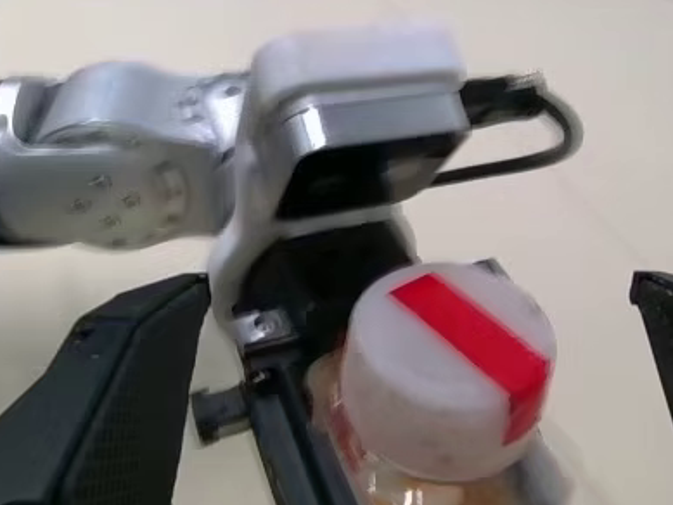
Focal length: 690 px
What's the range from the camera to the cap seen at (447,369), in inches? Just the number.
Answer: 4.8
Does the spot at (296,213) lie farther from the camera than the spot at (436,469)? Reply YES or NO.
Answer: YES
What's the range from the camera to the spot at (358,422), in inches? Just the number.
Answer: 5.3
